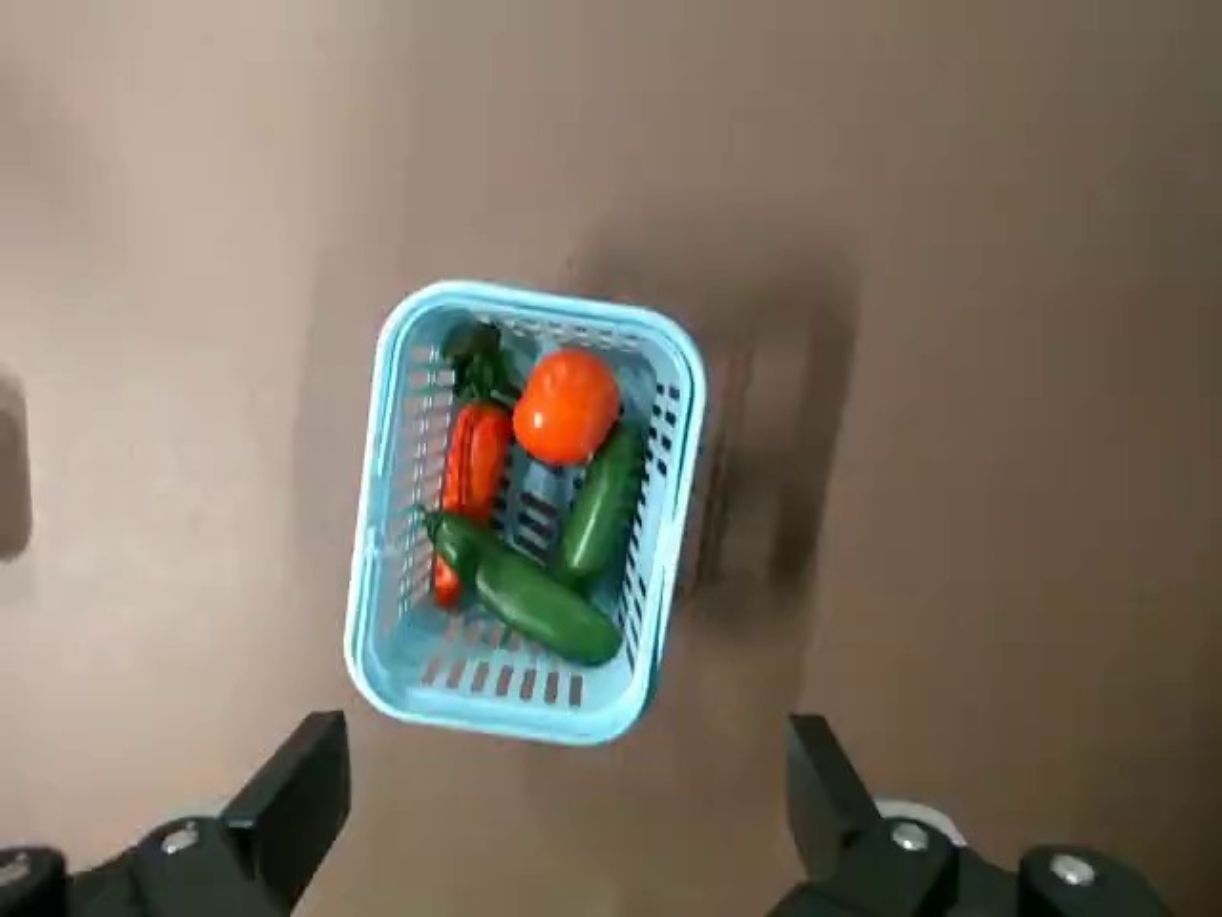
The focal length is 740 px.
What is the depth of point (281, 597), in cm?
61.4
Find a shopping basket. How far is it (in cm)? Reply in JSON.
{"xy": [526, 512], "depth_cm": 60.4}
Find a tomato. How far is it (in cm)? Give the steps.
Location: (568, 405)
Edges: (542, 460), (595, 354)
Size in the image = √((595 - 542)² + (460 - 354)²) = 119 px
Physical size ≈ 8.7 cm
Depth = focal length × physical size / size in the image = 740 × 8.7 / 119 = 54.1 cm
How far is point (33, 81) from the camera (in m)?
0.556
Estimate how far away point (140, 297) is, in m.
0.579
